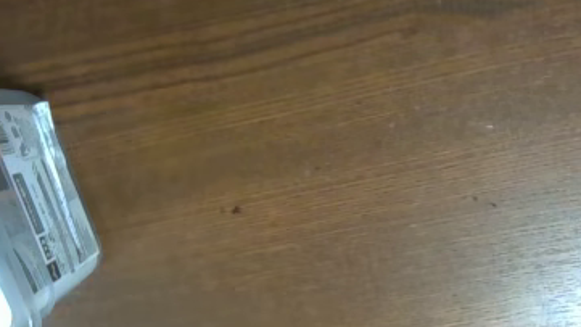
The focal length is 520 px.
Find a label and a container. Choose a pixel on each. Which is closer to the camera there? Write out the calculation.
Label: pixel (18, 121), depth: about 26.3 cm
Container: pixel (4, 248), depth: about 22.1 cm
Comparison: 22.1 < 26.3
Closer: container
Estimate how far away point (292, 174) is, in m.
0.307
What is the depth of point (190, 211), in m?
0.315
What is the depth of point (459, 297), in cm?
32.4
